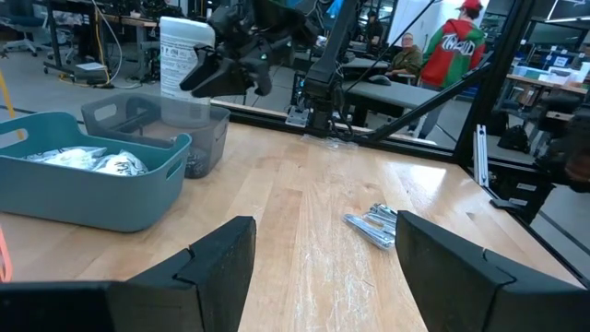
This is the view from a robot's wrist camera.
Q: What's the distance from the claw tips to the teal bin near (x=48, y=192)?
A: Approximately 318 millimetres.
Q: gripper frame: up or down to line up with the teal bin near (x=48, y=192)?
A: Down.
